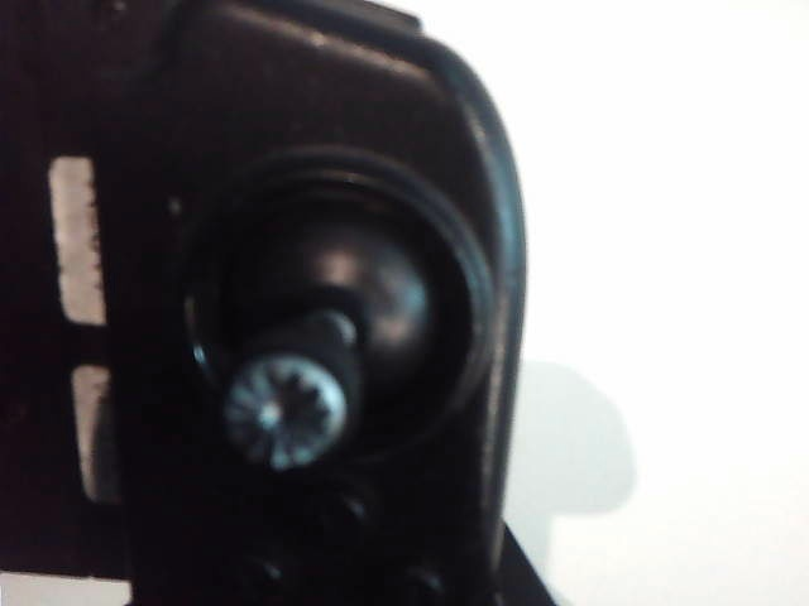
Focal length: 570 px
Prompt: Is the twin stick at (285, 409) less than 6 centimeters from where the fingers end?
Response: Yes.

